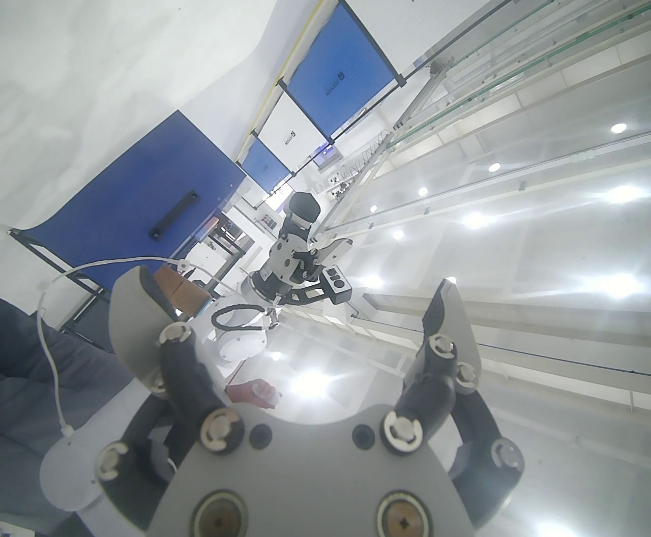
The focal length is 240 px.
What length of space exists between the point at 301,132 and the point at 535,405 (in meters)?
5.91

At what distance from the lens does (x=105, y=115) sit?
0.32 meters

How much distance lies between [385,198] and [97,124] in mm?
7084

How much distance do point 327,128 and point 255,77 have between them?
129.5cm

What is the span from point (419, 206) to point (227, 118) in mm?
4493

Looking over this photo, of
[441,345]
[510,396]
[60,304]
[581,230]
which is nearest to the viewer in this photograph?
[441,345]

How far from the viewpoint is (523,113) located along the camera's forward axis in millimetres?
4302

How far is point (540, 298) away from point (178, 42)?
5390mm

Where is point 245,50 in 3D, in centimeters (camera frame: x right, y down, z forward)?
(-15.7, -48.5, 51.7)

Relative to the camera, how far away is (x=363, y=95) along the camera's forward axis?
3.00 m

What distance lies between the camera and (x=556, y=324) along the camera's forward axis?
3764 mm

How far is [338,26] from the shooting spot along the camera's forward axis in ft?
8.27

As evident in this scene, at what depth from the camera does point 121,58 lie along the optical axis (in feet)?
0.87

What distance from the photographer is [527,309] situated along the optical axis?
4113 mm

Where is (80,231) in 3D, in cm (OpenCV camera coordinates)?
(-44.3, -7.0, 43.2)

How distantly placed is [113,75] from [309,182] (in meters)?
7.28

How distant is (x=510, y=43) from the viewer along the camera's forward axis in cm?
415.8

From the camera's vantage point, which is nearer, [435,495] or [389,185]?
[435,495]

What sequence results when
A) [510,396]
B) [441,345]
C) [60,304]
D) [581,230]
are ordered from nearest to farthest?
[441,345] < [60,304] < [581,230] < [510,396]

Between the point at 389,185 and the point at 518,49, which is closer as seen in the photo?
the point at 518,49

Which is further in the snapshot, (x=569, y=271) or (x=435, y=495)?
(x=569, y=271)

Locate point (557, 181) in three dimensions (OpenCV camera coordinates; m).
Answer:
(3.824, -1.381, 3.605)

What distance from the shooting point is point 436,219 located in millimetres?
5590
